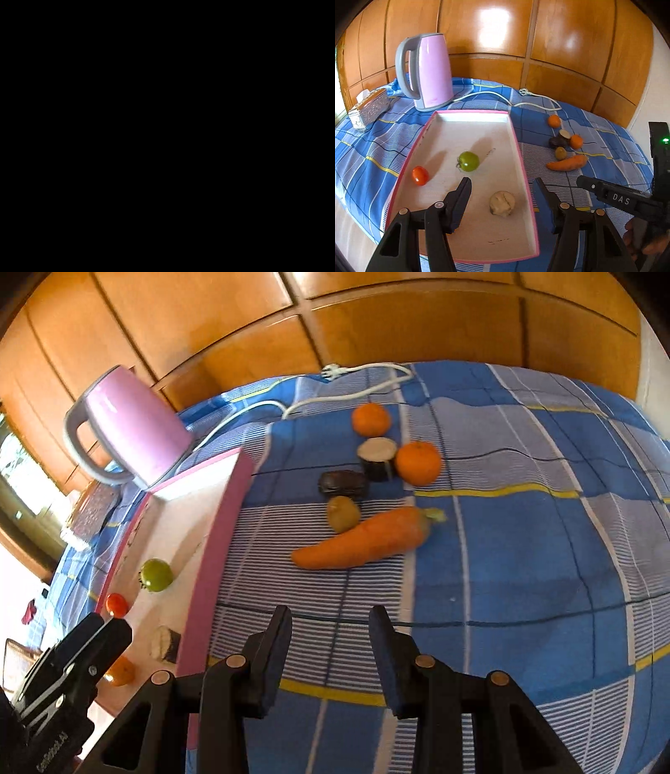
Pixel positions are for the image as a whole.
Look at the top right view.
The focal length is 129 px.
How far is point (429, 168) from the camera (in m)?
0.193
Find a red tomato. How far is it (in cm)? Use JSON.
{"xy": [420, 175], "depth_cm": 15.8}
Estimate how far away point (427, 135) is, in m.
0.232
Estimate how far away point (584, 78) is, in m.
0.423
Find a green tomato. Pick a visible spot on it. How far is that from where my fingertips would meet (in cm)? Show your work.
Where the fingertips would meet: at (501, 179), depth ≈ 13.1 cm
Green tomato: at (468, 161), depth ≈ 18.5 cm
Forward = object depth - fingertip depth = 18.5 - 13.1 = 5.4 cm
Right of the fingertips ≈ -4.8 cm
Down from the fingertips ≈ -1.2 cm
Distance = sqrt(forward^2 + right^2 + down^2) = sqrt(5.4^2 + (-4.8)^2 + (-1.2)^2) = 7.3 cm
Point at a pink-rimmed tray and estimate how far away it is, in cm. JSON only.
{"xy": [497, 139], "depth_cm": 26.8}
